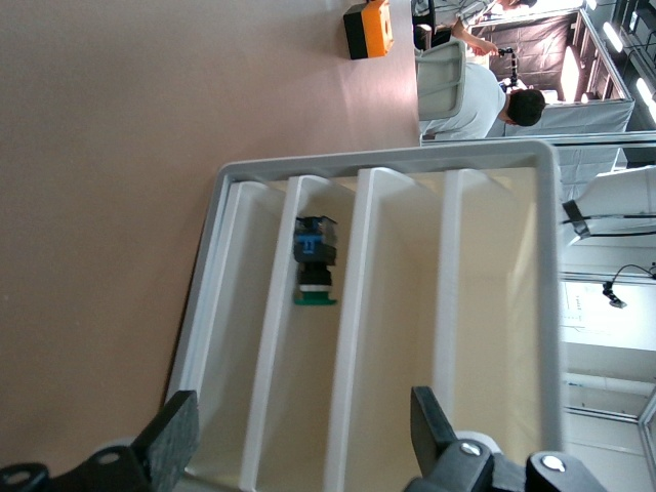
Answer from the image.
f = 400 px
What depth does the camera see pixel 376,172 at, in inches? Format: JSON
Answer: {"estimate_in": 12.7}
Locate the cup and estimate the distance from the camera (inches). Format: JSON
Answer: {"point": null, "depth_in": null}
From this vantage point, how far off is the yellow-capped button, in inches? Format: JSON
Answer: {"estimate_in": null}
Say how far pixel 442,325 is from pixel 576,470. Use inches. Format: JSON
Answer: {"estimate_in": 7.2}
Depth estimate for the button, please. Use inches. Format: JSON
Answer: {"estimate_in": 13.7}
